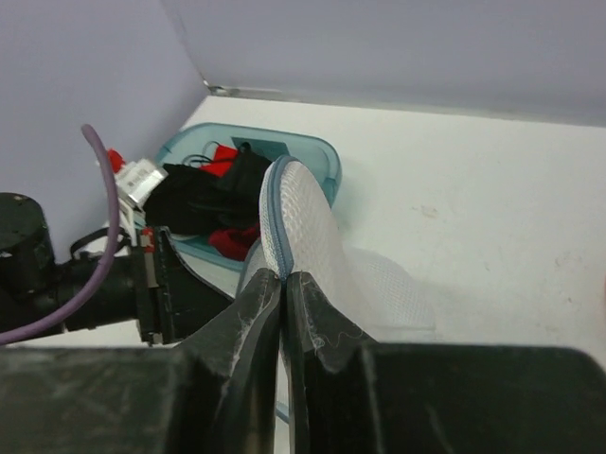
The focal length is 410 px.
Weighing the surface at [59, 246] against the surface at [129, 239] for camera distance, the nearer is the surface at [129, 239].
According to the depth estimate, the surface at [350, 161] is 708 millimetres from the camera.
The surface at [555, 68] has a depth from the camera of 592 millimetres.
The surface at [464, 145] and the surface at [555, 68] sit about 157 millimetres from each other.
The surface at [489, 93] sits 675 millimetres from the camera.
